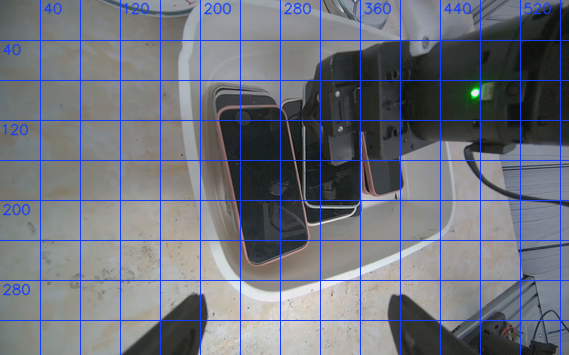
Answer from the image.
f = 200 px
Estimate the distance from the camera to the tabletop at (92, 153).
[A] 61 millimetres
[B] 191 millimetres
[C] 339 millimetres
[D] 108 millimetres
[B]
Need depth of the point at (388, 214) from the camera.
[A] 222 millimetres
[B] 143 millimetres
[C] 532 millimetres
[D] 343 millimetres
[D]
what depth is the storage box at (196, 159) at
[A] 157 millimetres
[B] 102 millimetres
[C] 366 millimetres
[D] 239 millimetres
[A]
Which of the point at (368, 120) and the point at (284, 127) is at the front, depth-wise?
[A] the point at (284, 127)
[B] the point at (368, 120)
[B]
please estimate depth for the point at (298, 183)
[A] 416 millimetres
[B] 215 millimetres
[B]
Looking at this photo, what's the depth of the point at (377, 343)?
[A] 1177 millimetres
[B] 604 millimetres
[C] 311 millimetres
[C]
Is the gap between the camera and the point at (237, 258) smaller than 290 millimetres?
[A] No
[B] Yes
[B]
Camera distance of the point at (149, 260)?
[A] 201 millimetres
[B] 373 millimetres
[A]
